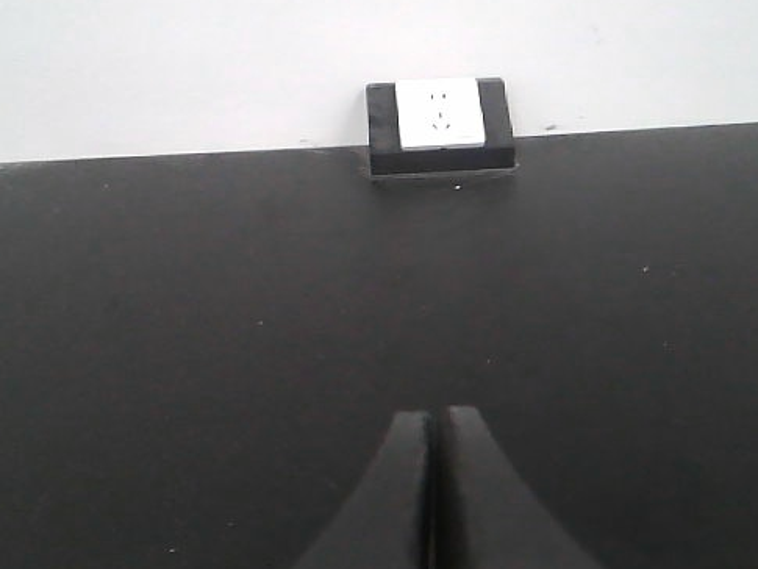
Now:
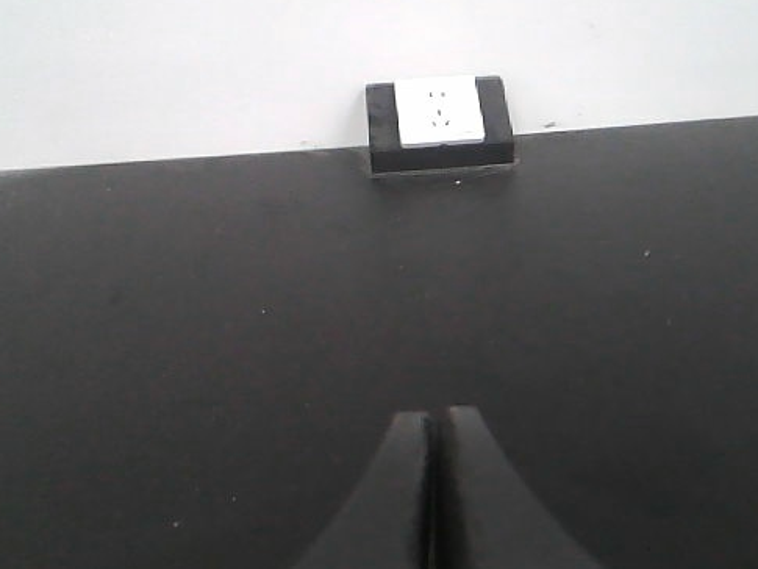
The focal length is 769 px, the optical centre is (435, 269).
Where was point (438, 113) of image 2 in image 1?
[439, 115]
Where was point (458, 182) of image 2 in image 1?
[458, 186]
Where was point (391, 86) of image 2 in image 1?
[392, 87]
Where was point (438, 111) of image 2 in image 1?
[439, 114]
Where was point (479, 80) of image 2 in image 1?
[480, 82]
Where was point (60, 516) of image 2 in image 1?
[56, 534]
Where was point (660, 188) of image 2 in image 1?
[660, 198]
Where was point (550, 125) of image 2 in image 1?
[551, 128]
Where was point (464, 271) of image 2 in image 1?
[463, 282]
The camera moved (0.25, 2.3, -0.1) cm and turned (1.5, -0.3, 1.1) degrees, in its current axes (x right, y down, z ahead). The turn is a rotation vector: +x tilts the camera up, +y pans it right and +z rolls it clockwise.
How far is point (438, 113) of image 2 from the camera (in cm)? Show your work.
Match in image 1: (439, 115)
Lens distortion: small
Without the rotation = (439, 115) rotated by (-1.5, 0.3, -1.1) degrees = (440, 136)
Parallax in y = 136 - 113 = 23 px
Pixels from centre = 136 - 269 = -133 px
Depth = (focal length × move down - pixels from centre × move ahead) / parallax = (769 × 2.3 - (-133) × (-0.1)) / 23 = (1768.7 - 13.3) / 23 = 1755.4 / 23 = 76.3 cm
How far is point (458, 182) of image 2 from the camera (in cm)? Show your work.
Match in image 1: (458, 186)
Lens distortion: small
Without the rotation = (458, 186) rotated by (-1.5, 0.3, -1.1) degrees = (461, 206)
Parallax in y = 206 - 182 = 24 px
Pixels from centre = 206 - 269 = -63 px
Depth = (focal length × move down - pixels from centre × move ahead) / parallax = (769 × 2.3 - (-63) × (-0.1)) / 24 = (1768.7 - 6.3) / 24 = 1762.4 / 24 = 73.4 cm
